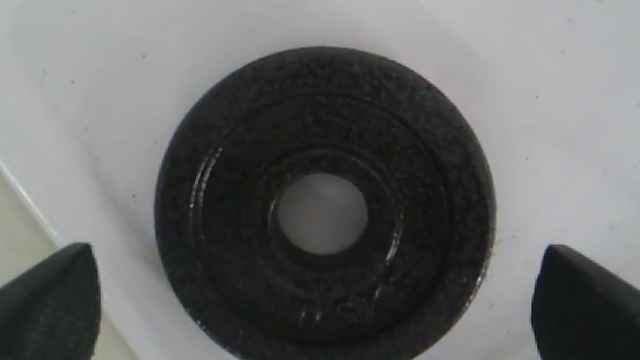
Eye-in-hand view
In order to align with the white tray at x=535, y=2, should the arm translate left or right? Right.
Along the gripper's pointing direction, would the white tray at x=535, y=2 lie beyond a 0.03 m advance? Yes.
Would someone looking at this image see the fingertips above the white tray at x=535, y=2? No.
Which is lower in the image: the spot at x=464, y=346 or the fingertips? The spot at x=464, y=346.
